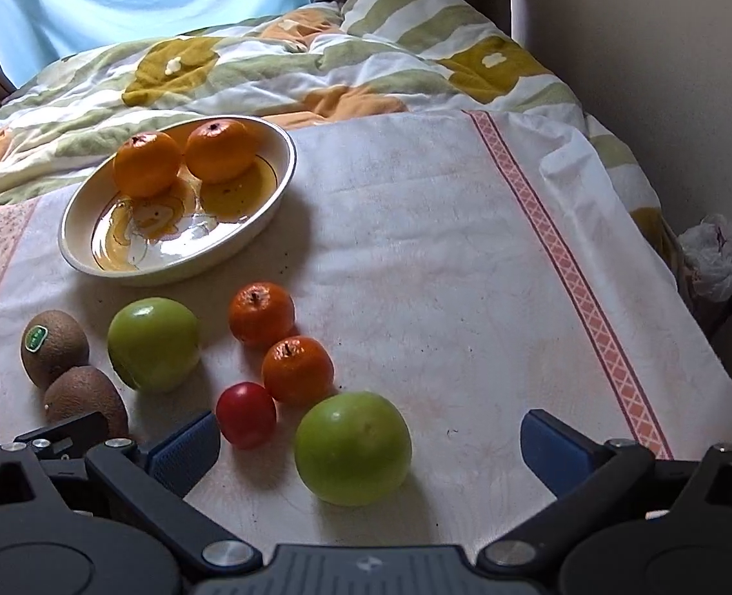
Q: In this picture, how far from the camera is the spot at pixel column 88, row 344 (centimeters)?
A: about 29.1 centimeters
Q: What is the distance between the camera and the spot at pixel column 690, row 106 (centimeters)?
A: about 67.3 centimeters
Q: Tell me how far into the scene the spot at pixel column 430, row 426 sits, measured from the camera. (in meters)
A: about 0.239 meters
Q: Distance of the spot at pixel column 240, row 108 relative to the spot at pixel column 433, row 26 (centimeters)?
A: about 48.9 centimeters
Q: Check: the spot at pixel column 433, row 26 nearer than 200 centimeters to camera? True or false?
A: true
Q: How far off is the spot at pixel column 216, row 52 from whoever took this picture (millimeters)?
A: about 903 millimeters
